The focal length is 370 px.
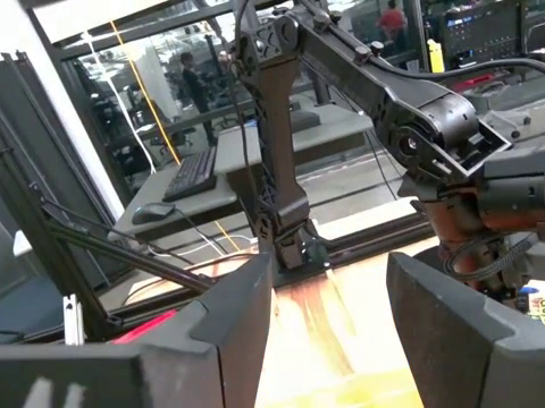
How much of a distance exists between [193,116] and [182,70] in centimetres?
41.7

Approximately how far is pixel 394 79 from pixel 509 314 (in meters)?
0.320

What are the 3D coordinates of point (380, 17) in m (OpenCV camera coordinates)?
(1.011, -1.736, 3.333)

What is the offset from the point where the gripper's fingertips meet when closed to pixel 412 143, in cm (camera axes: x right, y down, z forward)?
(10.9, -7.4, 21.6)

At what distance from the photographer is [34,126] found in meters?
2.756

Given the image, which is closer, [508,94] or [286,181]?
[286,181]

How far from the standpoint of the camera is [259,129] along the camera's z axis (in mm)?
522

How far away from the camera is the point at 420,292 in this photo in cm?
8.0

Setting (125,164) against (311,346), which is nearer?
(311,346)

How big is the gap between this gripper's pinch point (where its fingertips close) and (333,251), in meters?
0.580

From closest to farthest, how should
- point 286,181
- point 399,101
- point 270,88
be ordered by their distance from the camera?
point 399,101
point 270,88
point 286,181

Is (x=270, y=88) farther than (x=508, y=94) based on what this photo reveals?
No

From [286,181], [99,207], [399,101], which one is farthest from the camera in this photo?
[99,207]

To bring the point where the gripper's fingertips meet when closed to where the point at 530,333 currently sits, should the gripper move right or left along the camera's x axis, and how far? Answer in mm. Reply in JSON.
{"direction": "right", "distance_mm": 24}

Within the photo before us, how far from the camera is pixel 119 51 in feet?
10.868

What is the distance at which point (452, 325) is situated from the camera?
0.220ft

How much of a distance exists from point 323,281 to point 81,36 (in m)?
3.459

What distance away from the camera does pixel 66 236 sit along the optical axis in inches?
22.96

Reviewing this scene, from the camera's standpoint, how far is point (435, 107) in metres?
0.316

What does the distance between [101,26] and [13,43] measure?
667mm

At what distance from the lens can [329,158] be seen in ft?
3.176

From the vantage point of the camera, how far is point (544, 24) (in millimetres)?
2128

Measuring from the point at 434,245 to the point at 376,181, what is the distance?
98.91 inches

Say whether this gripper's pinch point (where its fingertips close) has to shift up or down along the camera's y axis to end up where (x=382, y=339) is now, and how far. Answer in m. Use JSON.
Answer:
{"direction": "down", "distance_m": 0.158}

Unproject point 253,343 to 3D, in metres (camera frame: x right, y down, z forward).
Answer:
(-0.004, 0.031, 0.081)

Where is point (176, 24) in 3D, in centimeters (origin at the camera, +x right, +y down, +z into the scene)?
(-83.7, -158.5, 328.7)

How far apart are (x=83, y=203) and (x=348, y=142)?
2639mm
